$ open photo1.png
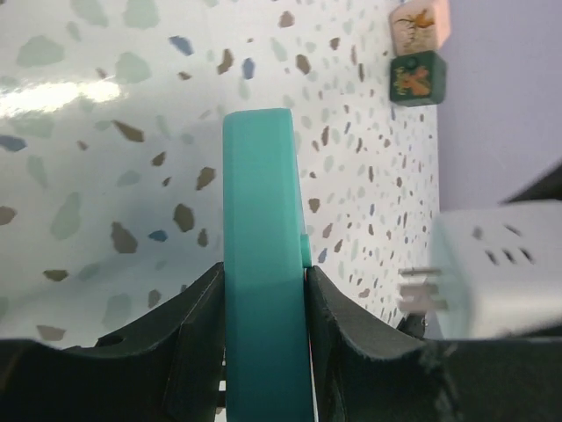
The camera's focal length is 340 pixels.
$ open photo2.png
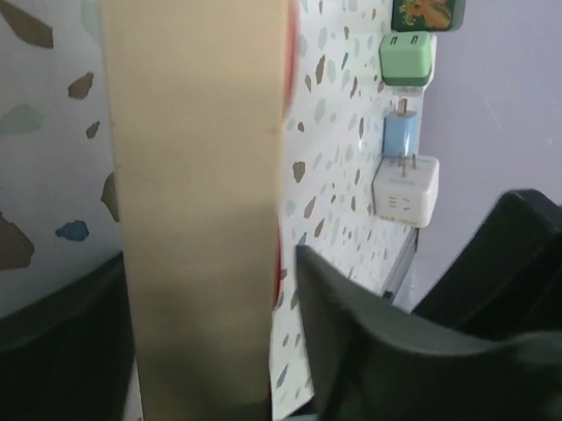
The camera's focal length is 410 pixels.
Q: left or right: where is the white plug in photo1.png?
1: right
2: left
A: 1
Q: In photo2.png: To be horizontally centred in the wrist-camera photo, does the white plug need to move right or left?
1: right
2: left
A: 2
